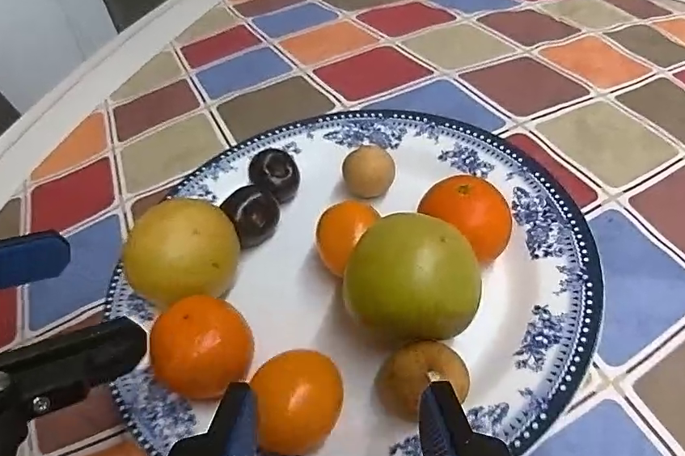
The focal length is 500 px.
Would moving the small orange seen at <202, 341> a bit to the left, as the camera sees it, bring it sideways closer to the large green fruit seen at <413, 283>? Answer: no
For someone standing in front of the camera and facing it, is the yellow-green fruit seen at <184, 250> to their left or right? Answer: right
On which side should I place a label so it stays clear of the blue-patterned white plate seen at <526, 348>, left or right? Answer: left
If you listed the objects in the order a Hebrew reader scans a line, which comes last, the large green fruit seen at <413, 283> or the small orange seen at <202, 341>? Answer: the small orange
